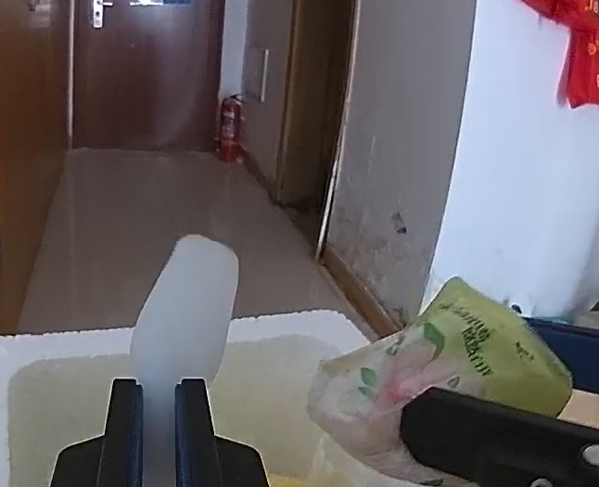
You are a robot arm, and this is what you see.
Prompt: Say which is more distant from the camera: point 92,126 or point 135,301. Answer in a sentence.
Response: In terms of distance to the camera, between point 92,126 and point 135,301 the larger belongs to point 92,126.

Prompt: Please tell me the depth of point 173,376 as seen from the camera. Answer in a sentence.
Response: From the viewpoint of this photo, point 173,376 is 0.13 meters away.

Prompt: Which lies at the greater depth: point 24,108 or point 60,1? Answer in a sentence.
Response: In terms of distance to the camera, between point 24,108 and point 60,1 the larger belongs to point 60,1.

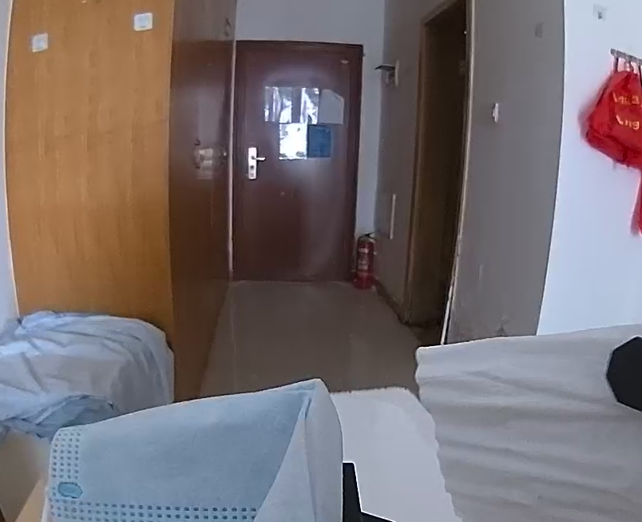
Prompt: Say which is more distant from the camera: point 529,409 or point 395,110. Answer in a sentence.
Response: In terms of distance to the camera, between point 529,409 and point 395,110 the larger belongs to point 395,110.

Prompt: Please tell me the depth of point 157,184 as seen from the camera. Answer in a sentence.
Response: From the viewpoint of this photo, point 157,184 is 1.51 meters away.

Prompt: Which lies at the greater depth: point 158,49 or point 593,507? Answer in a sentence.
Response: In terms of distance to the camera, between point 158,49 and point 593,507 the larger belongs to point 158,49.

